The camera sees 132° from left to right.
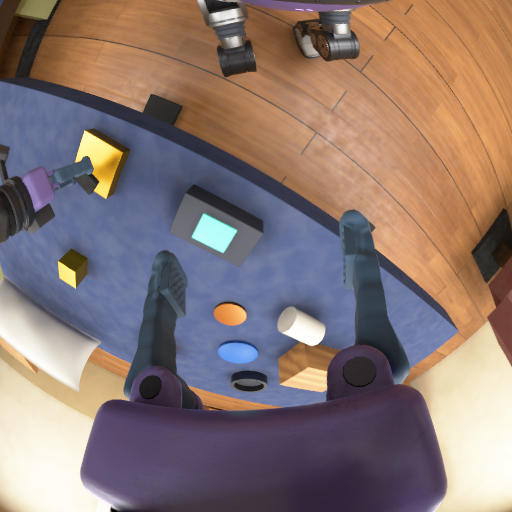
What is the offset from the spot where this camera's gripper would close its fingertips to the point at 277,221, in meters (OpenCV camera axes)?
(0.038, -0.058, 0.261)

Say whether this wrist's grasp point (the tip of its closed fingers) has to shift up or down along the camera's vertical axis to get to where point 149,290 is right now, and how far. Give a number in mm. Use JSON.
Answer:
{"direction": "down", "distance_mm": 23}

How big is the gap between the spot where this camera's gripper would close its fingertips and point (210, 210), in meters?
0.220

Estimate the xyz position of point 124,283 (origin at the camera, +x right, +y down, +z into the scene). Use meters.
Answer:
(-0.332, 0.069, 0.492)

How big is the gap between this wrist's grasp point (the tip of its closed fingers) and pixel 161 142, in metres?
0.302

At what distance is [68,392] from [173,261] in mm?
3710

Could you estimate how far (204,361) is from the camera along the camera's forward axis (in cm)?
68.3

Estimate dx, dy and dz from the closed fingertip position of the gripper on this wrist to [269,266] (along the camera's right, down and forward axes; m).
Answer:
(0.027, 0.026, 0.317)

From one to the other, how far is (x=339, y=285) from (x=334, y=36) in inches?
30.08

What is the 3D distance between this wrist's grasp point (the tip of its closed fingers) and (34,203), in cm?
26.2

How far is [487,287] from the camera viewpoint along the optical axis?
5.094ft

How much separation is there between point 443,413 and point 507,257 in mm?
2593

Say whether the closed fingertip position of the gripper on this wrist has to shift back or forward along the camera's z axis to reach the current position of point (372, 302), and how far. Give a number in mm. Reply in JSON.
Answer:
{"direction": "back", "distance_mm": 67}

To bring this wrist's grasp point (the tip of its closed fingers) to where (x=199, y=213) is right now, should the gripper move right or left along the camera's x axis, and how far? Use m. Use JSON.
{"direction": "left", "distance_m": 0.089}

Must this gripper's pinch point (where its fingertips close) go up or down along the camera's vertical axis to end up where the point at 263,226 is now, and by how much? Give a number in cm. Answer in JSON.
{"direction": "up", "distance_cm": 4.9}

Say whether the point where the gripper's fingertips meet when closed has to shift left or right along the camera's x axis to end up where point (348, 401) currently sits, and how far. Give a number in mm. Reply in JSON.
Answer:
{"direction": "right", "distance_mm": 18}

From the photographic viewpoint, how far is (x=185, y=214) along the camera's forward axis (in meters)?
0.337

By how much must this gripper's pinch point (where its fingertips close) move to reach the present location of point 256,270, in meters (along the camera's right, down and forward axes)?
(0.000, 0.034, 0.324)

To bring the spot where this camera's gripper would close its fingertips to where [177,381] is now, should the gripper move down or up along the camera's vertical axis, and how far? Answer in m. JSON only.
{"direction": "down", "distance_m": 0.046}

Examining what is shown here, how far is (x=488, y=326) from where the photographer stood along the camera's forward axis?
1.909 metres
